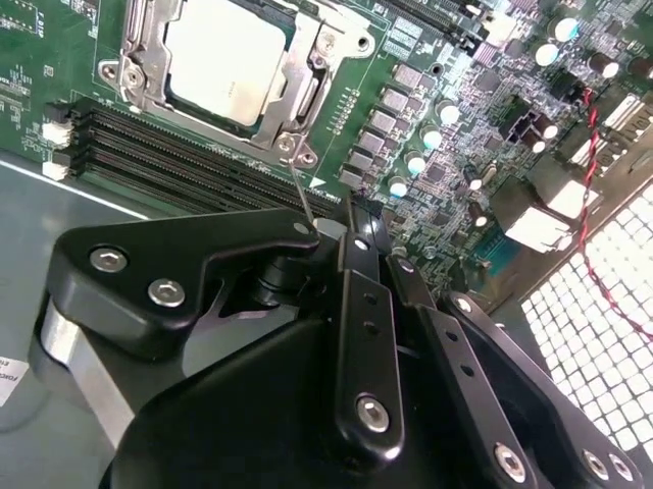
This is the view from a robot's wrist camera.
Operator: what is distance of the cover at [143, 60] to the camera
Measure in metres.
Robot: 0.164
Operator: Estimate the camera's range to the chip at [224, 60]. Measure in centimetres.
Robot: 16.0
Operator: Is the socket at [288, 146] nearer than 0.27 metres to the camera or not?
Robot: yes
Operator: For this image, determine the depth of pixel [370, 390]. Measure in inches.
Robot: 2.6
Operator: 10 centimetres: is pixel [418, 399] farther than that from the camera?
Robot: no
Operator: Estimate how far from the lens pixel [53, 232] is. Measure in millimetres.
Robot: 182
